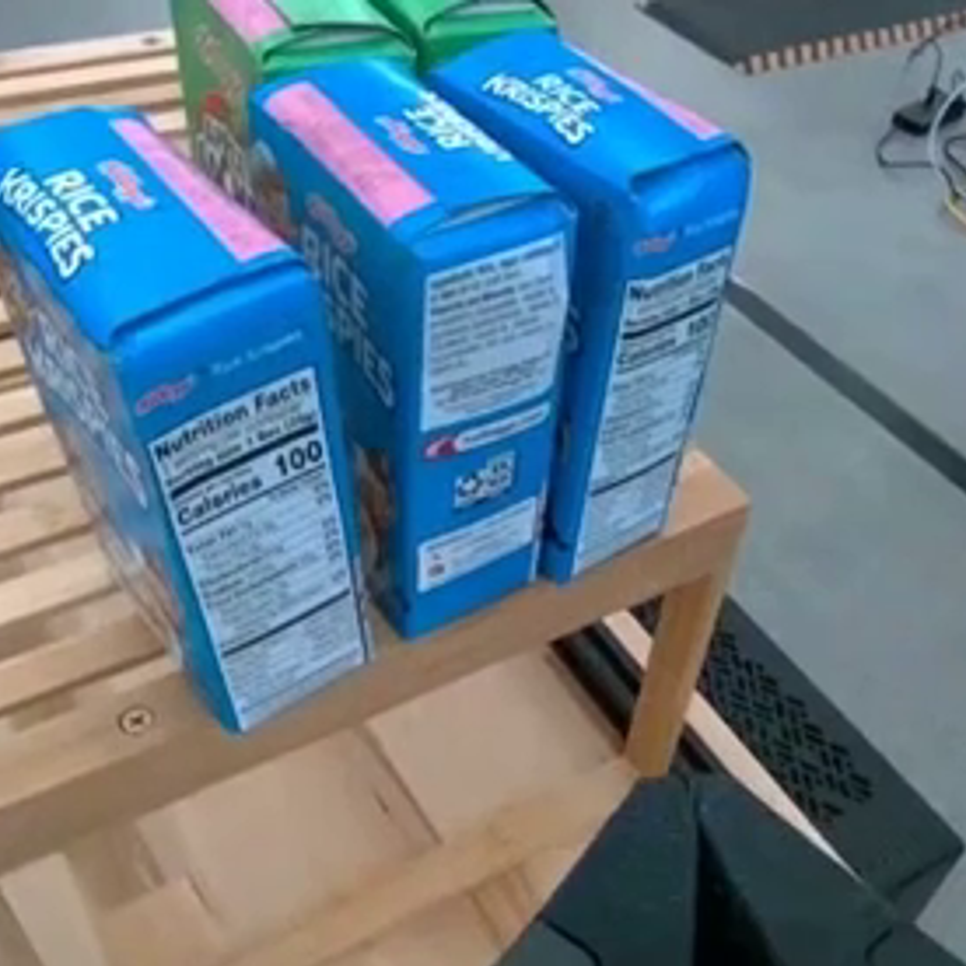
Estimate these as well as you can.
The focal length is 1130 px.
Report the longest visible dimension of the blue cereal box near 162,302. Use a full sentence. Physically, the blue cereal box near 162,302 is about 13.6 cm in length.
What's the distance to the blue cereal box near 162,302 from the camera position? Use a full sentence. From the viewpoint of this photo, the blue cereal box near 162,302 is 19.4 cm away.
